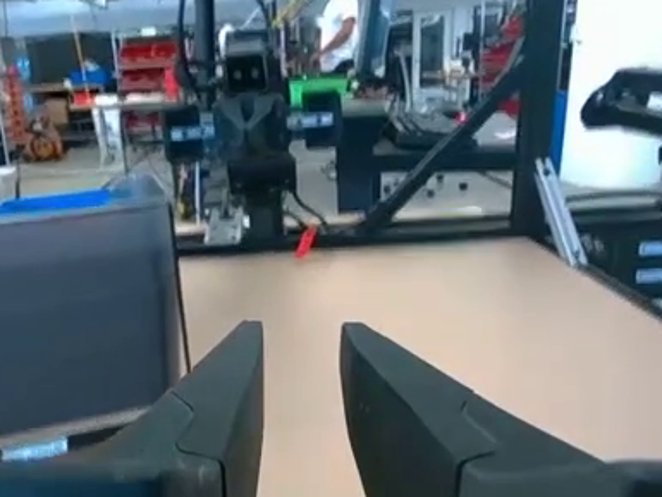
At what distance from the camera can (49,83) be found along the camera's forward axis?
12.942 ft

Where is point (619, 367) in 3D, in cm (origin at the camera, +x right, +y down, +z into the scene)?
(22.5, 9.4, 47.3)

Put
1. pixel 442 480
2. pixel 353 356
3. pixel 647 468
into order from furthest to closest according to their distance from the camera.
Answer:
pixel 353 356 > pixel 442 480 > pixel 647 468

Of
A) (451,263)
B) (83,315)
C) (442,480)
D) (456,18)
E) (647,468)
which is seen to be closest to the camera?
(647,468)

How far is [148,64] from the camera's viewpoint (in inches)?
156.47

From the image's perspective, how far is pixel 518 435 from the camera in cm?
6.7

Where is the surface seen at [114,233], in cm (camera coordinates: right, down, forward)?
(-11.6, -0.8, 28.6)

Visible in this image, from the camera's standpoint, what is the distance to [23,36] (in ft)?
12.489

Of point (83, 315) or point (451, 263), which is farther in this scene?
point (451, 263)

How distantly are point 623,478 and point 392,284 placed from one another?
59.9 cm

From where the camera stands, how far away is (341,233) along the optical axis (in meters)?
0.763

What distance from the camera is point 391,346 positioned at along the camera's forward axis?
0.095 meters

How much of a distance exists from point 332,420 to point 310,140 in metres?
0.308

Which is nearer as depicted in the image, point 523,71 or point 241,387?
point 241,387

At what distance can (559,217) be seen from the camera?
0.733 m

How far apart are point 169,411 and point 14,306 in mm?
261

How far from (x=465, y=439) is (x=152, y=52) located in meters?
4.405

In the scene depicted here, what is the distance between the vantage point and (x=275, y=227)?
75.4cm

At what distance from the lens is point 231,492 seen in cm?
6.6

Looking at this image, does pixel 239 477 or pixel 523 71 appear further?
pixel 523 71

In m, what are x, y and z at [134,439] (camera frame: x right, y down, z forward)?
(-0.022, 0.021, 0.059)

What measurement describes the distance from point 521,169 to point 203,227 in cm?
43.7

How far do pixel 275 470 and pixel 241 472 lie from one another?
0.297 meters
